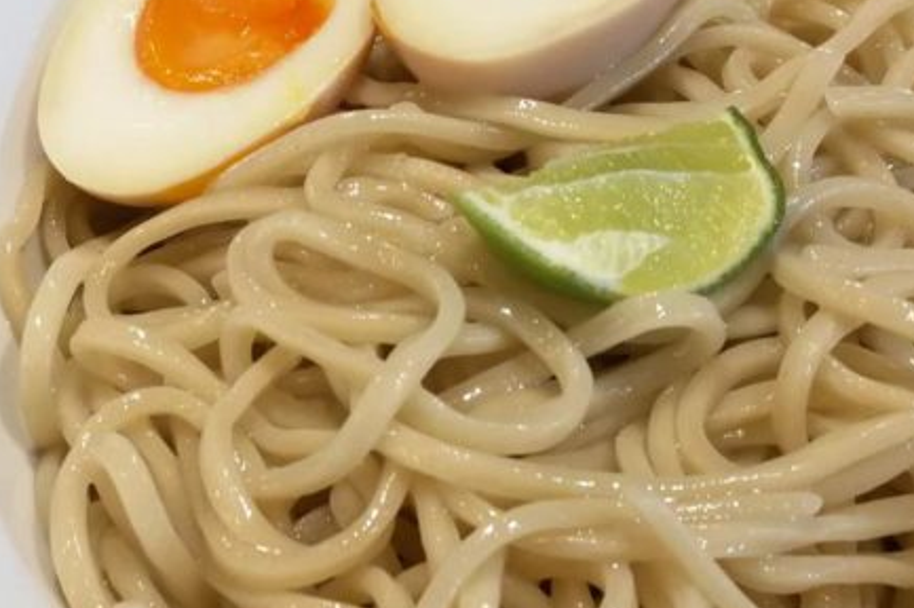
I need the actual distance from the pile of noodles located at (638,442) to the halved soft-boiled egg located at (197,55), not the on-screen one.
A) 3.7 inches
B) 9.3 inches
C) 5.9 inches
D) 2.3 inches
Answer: A
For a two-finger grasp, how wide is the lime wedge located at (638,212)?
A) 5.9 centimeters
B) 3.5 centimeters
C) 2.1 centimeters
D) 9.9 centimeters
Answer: C
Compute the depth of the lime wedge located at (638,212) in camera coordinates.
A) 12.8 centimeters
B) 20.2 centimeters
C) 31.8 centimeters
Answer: C
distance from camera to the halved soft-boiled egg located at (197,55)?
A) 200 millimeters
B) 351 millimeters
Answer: B
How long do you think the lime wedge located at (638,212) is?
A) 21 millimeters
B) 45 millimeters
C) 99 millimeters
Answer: B
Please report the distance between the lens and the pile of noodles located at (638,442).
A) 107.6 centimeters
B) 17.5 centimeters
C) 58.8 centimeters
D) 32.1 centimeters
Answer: D
